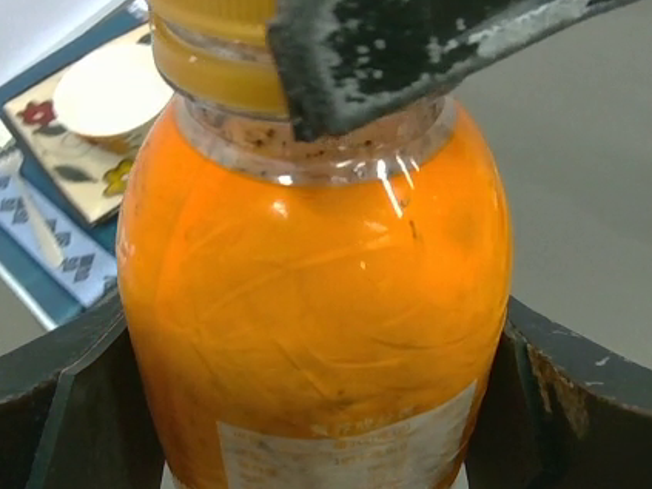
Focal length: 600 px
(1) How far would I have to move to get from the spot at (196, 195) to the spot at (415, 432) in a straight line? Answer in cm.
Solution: 4.7 centimetres
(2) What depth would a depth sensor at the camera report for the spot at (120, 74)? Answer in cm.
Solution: 56.7 centimetres
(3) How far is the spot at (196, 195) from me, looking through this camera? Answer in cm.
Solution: 7.5 centimetres
